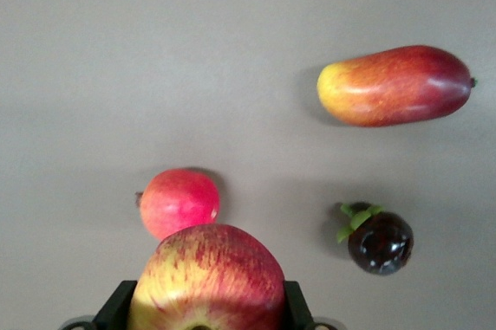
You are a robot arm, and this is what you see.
> Can I get the width of the red-orange mango at column 394, row 86?
About 2.4 in, judging by the image.
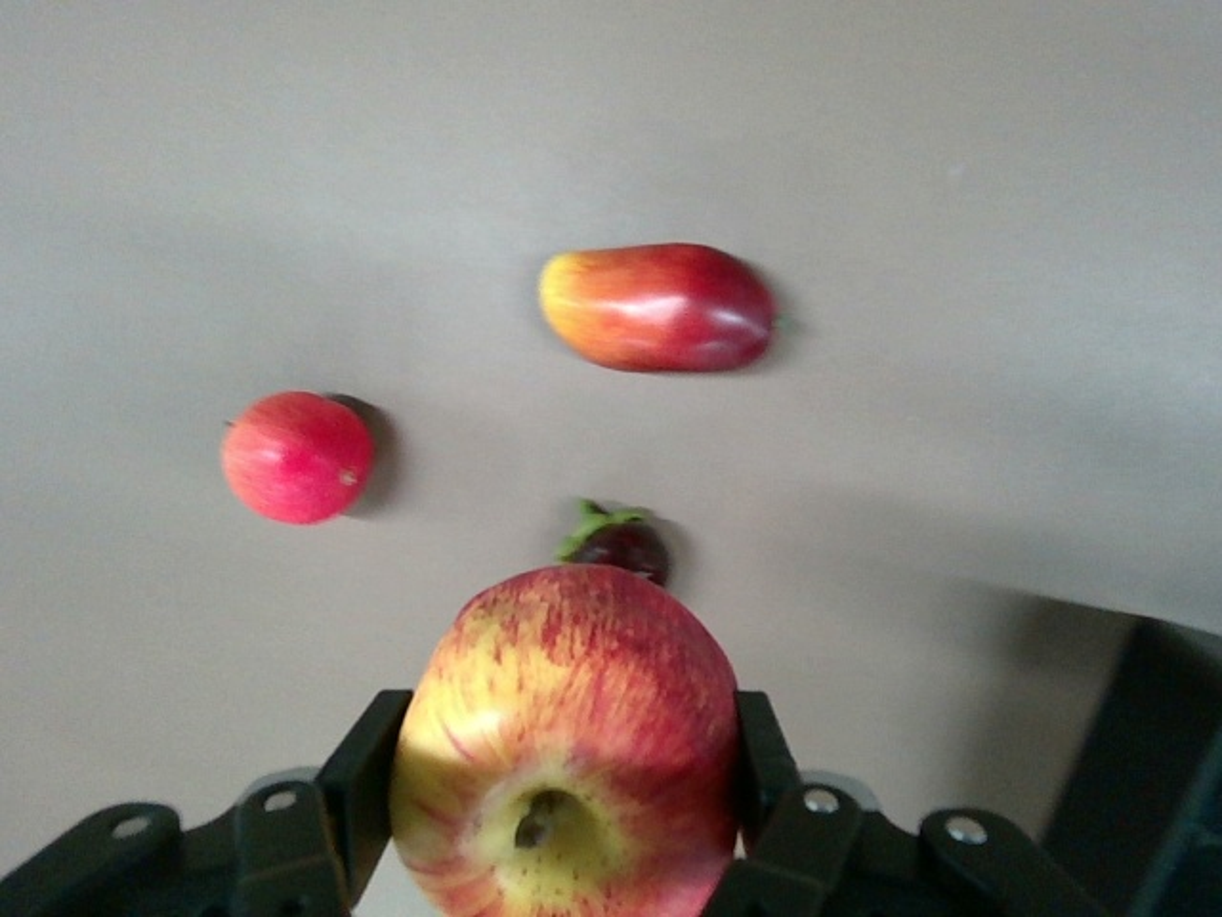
> Can I get the width of the small round red fruit at column 296, row 457?
About 3.2 in, judging by the image.
